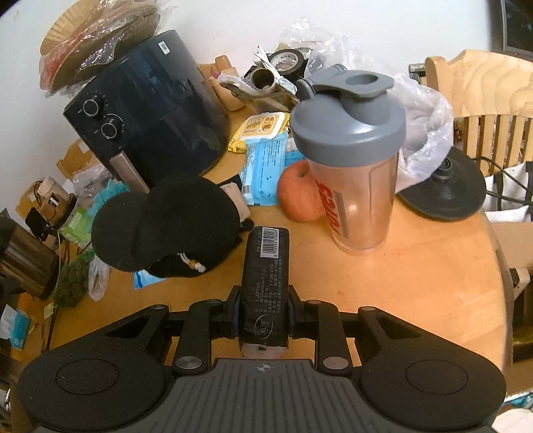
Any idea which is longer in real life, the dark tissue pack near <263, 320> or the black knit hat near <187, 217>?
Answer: the black knit hat
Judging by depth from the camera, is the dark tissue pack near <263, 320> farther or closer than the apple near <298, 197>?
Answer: closer
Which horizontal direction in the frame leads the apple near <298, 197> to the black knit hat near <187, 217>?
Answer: left
